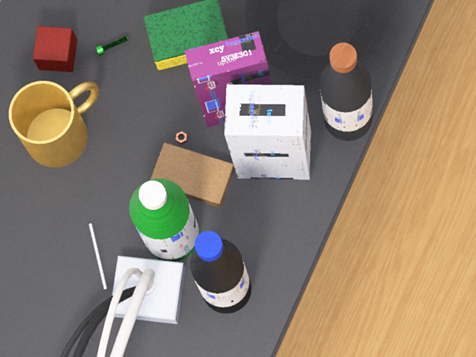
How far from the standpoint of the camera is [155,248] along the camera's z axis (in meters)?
2.208

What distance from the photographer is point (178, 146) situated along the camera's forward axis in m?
2.308

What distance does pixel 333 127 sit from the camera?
225.7 centimetres

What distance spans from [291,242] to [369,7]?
1.026 feet

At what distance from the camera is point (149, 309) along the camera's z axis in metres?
2.224

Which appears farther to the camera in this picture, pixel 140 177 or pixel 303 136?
pixel 140 177

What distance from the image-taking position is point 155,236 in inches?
84.52

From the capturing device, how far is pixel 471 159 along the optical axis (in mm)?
3074

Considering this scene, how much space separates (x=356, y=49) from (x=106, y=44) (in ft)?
1.027

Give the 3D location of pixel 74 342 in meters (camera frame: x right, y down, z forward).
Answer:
(-0.189, 0.189, 2.150)

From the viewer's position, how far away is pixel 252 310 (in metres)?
2.245

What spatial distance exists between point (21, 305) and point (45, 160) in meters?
0.179

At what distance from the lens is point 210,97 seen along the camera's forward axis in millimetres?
2206

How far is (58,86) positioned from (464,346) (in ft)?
3.367

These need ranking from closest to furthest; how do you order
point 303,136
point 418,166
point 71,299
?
1. point 303,136
2. point 71,299
3. point 418,166

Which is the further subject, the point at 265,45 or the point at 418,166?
the point at 418,166

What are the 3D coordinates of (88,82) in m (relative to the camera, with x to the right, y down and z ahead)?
(-0.181, -0.116, 2.255)
